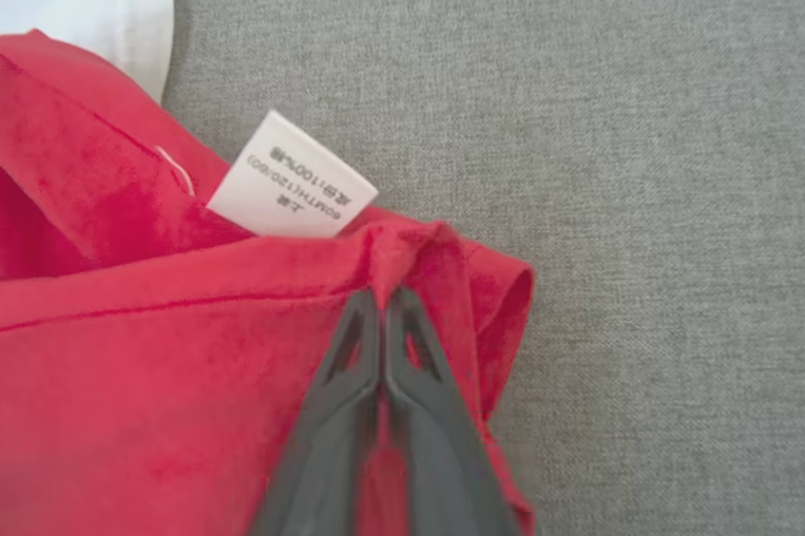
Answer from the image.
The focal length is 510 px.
(1) Edge to edge, how wide is the white care label? Use mm.
Solution: 26 mm
(2) What's the distance from my viewpoint to the white care label? Use mm.
Solution: 105 mm
